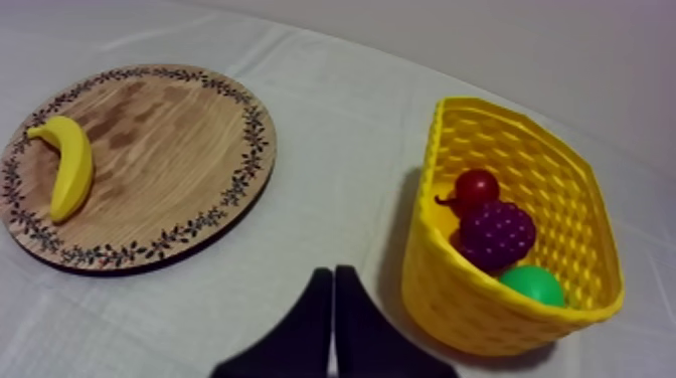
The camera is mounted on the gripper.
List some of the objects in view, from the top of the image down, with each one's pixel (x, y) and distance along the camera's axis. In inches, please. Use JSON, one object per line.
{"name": "round wooden board", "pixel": [181, 152], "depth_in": 14.1}
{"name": "yellow toy banana", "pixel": [71, 186], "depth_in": 10.6}
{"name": "red toy cherry", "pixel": [474, 187], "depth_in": 14.1}
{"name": "purple toy grapes", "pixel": [496, 235], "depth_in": 12.4}
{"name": "green ball", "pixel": [534, 281], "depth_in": 10.7}
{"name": "yellow basket", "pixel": [459, 305], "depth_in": 9.1}

